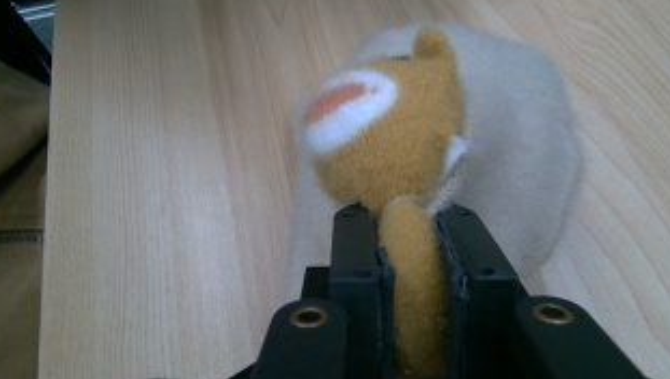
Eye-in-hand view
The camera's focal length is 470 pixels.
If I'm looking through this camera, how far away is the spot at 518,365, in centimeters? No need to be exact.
The depth is 6 centimeters.
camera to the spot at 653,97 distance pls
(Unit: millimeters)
Its depth is about 215 millimeters.
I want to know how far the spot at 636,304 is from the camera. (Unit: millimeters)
Close to 171 millimeters.
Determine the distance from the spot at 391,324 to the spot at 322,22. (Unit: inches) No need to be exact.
Around 8 inches, point to point.
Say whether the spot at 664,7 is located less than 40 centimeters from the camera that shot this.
yes
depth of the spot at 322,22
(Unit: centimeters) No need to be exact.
26 centimeters from the camera.
